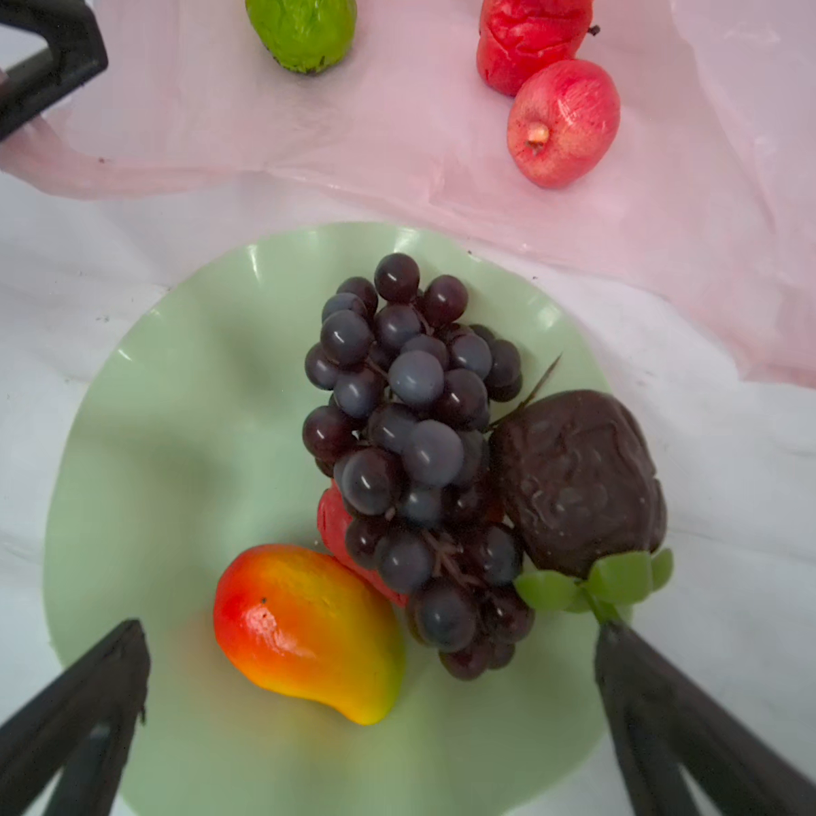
> Which item is farther from the fingertips of the robot's gripper, the apple or the maroon fruit seen at column 579, row 480?
The apple.
> farther from the fingertips — the green fruit seen at column 300, row 31 or the plate seen at column 168, row 395?
The green fruit.
> Looking from the gripper camera, is the crumpled red fruit seen at column 522, row 35 or the grapes the one closer to the fingertips?
The grapes.
> To place the crumpled red fruit seen at column 522, row 35 at the mango, which direction across the image would it travel, left or right?
Left.
> To get the mango onto the apple, is the required image direction down or up?
Up.
> camera-relative depth of the green fruit seen at column 300, row 31 versus the mango: farther or closer?
Farther.
